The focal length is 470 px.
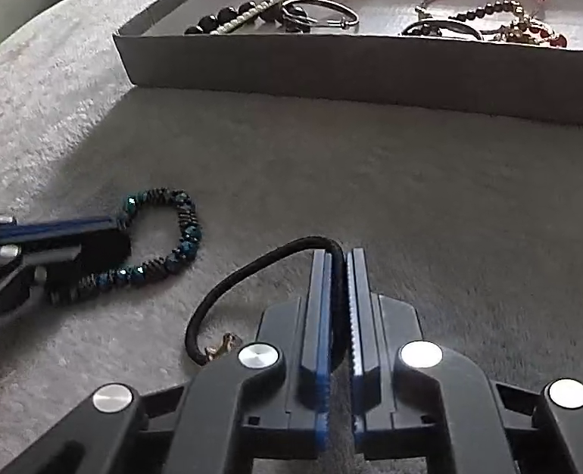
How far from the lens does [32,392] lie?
0.429 feet

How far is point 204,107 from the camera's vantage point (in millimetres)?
233

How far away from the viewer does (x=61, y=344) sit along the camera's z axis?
147mm

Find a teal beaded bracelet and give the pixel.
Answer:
(169, 221)

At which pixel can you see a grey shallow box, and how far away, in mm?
(384, 83), 188 mm

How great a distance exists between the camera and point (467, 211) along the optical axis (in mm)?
150

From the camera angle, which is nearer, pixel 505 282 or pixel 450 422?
pixel 450 422

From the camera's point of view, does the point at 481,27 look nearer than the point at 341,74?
No

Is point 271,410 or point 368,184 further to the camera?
point 368,184

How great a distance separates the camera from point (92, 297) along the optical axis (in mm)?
162

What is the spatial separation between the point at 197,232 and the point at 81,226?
0.154ft

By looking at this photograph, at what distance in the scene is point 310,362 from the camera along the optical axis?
0.280 feet

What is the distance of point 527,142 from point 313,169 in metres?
0.086

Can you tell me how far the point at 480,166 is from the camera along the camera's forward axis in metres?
0.160

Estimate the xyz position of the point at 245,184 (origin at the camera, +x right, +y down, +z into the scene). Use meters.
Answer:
(-0.018, -0.021, 0.186)

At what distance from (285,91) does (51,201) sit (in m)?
0.130

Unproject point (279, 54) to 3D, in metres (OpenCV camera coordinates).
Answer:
(-0.006, -0.082, 0.200)

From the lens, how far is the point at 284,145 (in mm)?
196

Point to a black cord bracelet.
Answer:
(236, 288)

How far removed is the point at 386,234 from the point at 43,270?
0.120m
